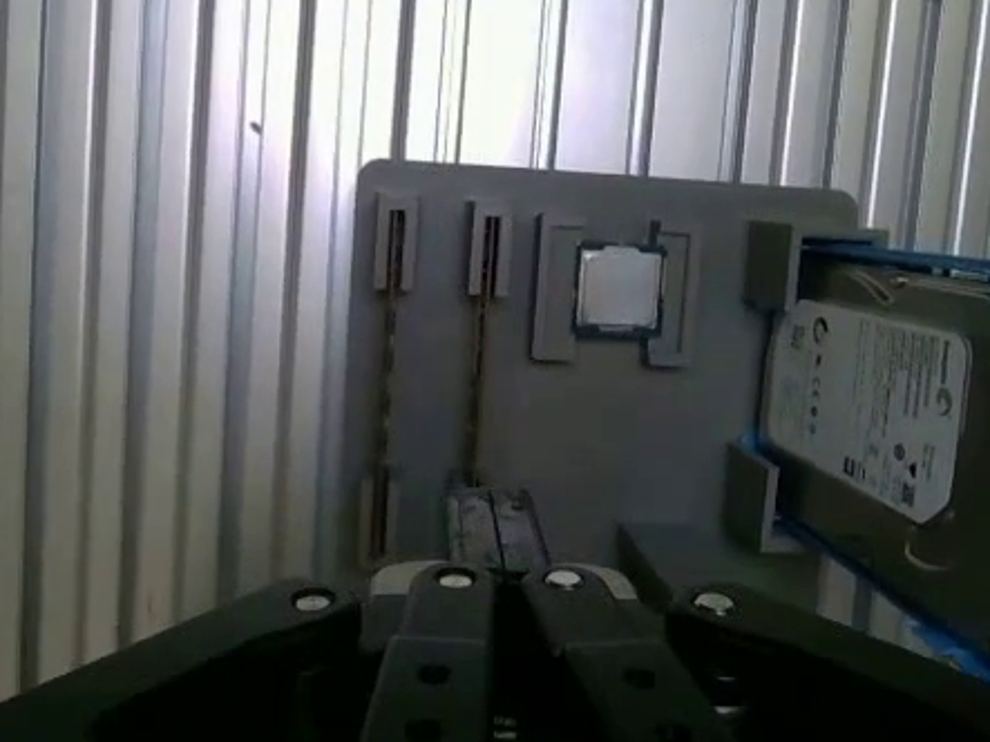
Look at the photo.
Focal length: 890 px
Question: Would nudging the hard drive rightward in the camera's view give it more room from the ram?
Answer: yes

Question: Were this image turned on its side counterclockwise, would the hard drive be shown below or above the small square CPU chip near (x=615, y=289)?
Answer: above

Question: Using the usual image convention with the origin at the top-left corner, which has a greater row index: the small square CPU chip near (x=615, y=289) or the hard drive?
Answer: the hard drive

